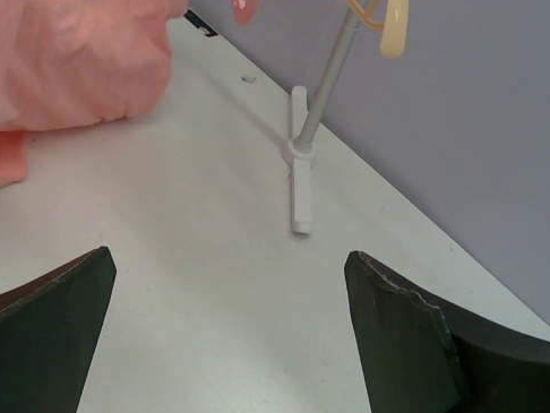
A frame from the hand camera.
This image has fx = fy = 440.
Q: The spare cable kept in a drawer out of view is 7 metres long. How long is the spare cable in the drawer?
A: 7 metres
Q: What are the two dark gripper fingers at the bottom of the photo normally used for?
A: They are normally used for grasping and holding objects.
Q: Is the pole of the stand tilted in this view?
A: Yes, it is tilted.
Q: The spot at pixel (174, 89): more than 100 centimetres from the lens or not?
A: nope
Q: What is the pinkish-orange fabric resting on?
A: The fabric is resting on a white surface.
